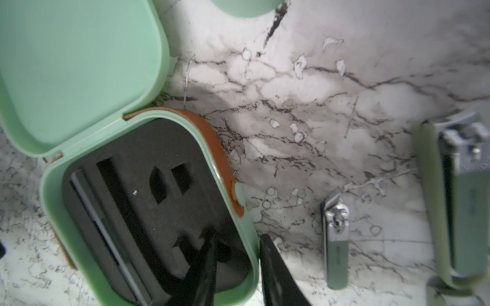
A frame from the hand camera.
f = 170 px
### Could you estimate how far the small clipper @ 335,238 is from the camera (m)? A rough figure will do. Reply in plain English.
The small clipper @ 335,238 is at a depth of 0.09 m.

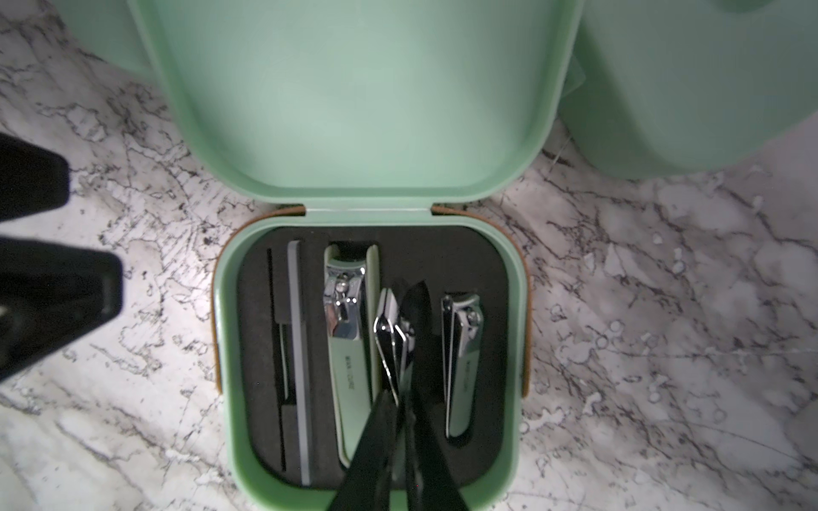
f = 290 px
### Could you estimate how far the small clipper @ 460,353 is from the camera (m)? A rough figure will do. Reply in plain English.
The small clipper @ 460,353 is at a depth of 0.10 m.

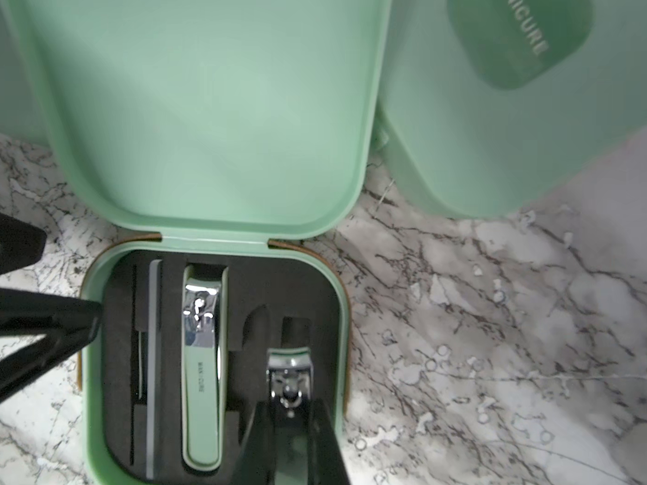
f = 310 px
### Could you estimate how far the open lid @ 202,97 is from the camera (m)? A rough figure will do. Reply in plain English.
The open lid @ 202,97 is at a depth of 0.09 m.

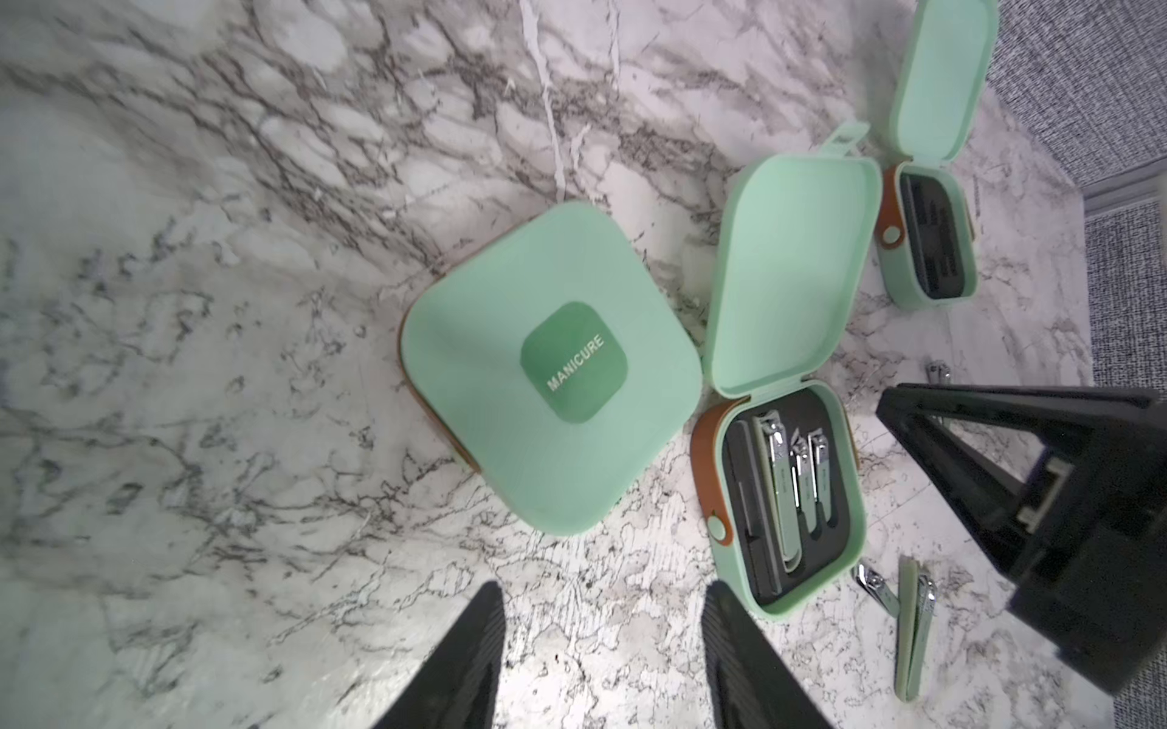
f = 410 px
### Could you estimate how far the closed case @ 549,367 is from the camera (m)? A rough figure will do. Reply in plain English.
The closed case @ 549,367 is at a depth of 0.16 m.

